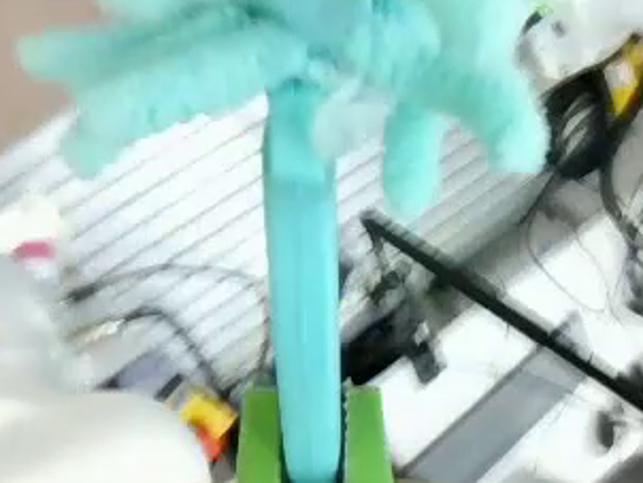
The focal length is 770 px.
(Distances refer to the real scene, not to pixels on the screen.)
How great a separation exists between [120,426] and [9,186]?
1.182 ft

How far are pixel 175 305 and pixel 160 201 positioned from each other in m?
0.132

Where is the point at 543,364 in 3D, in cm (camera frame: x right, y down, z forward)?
(32.7, 18.1, 109.6)

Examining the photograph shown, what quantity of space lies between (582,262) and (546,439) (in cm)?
32.7

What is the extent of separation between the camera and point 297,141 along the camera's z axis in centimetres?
10.0

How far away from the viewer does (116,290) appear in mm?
831

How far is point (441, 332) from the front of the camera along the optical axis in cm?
98.3

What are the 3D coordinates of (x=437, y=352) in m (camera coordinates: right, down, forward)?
(0.150, 0.143, 0.984)

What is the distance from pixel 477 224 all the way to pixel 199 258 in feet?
1.352

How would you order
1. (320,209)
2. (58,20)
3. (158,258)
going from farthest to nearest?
(158,258)
(58,20)
(320,209)

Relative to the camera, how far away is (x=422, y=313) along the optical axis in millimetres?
992

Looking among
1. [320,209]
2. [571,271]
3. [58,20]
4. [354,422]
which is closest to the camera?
[320,209]

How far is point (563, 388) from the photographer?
114.3 centimetres

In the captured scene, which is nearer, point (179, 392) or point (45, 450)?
point (45, 450)

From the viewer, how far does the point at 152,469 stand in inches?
18.68

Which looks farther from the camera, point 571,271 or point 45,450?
point 571,271

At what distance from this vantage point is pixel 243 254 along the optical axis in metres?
0.907

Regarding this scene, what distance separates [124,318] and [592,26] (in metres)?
0.649

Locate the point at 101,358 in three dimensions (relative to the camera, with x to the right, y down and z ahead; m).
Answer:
(-0.251, 0.133, 0.852)

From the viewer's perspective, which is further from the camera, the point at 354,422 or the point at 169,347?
the point at 169,347

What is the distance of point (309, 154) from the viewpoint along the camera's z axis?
0.101 m

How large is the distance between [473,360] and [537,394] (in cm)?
16.4

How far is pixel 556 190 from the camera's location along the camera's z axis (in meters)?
1.127
